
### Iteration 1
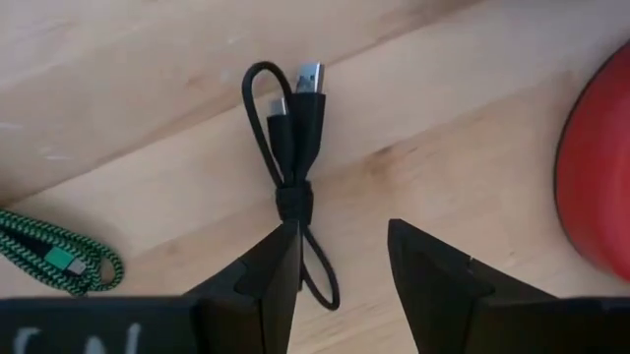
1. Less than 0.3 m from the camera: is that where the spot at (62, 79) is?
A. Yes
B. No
A

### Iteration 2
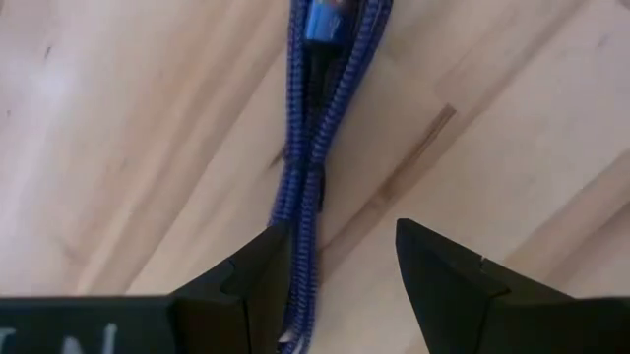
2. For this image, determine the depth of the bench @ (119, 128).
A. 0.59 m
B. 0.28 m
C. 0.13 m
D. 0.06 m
C
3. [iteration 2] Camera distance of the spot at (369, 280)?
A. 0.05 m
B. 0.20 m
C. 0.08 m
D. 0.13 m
D
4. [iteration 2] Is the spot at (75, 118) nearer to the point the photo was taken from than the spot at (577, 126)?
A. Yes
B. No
B

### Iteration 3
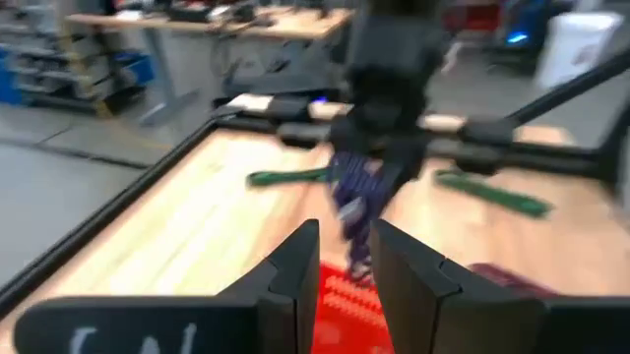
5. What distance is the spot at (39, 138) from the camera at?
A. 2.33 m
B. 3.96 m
A
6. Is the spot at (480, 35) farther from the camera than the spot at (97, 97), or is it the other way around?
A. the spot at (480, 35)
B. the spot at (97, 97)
A
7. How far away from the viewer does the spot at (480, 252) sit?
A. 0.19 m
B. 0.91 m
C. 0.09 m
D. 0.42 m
D
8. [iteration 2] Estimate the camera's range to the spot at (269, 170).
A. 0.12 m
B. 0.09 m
A
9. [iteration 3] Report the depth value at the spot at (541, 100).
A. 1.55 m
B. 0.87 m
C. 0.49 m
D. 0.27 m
C

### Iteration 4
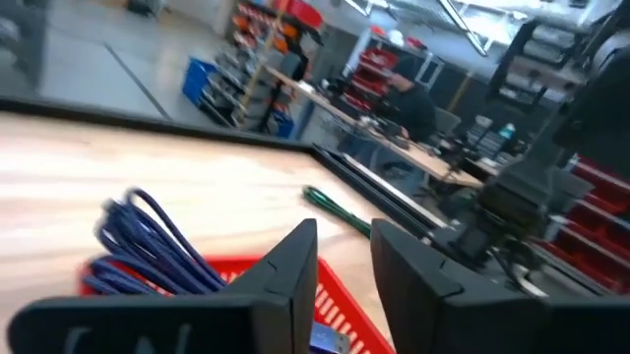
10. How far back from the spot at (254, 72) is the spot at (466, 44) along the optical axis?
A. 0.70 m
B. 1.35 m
B
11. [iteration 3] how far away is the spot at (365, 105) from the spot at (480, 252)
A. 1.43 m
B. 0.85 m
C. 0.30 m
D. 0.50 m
C
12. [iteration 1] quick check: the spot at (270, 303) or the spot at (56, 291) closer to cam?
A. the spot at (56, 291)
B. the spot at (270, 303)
B
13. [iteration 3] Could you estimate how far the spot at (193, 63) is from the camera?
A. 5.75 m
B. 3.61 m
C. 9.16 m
B
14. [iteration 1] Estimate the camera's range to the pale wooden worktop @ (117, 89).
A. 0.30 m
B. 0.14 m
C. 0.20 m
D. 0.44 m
B
